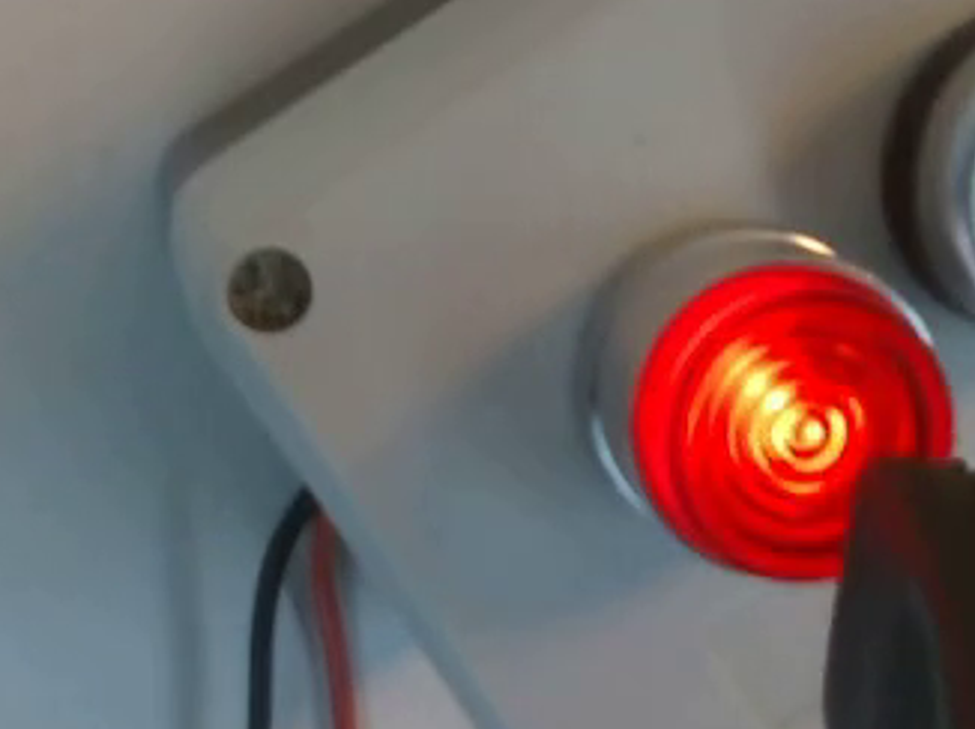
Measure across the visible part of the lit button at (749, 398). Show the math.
Physical size: about 2.4 cm
Edges: (650, 509), (862, 273)
Size in the image = sqrt((862 - 650)^2 + (509 - 273)^2) = 317 px
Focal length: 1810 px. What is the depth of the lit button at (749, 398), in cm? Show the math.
Distance from the camera = focal length * physical size / size in the image = 1810 * 2.4 / 317 = 13.7 cm
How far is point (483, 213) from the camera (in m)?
0.149
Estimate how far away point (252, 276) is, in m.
0.147
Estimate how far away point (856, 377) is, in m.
0.136
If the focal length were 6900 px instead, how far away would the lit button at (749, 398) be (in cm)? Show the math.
Distance from the camera = focal length * physical size / size in the image = 6900 * 2.4 / 317 = 52.2 cm
